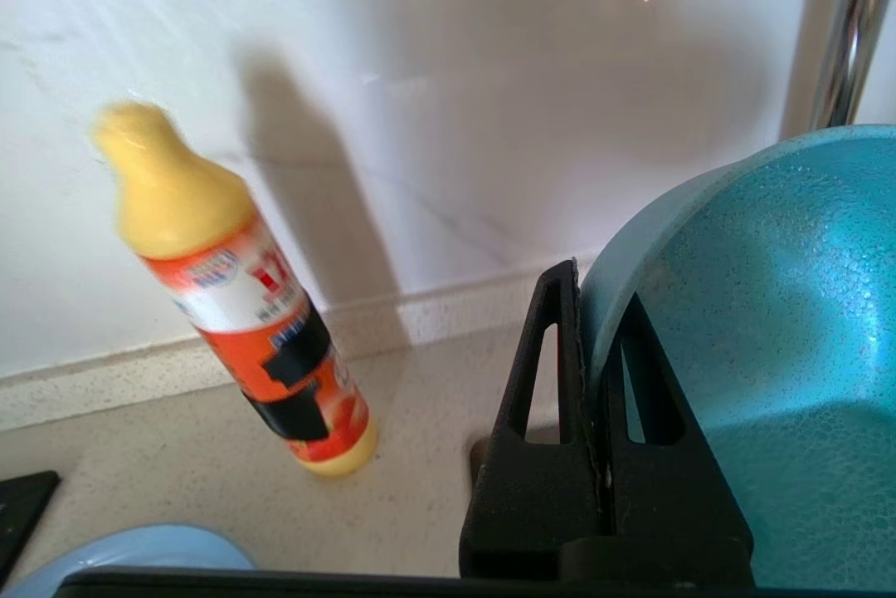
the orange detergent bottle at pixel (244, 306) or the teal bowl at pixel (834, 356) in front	the teal bowl
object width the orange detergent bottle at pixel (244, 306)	5.4 cm
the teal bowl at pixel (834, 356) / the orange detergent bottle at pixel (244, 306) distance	25.0 cm
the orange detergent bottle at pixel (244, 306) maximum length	23.6 cm
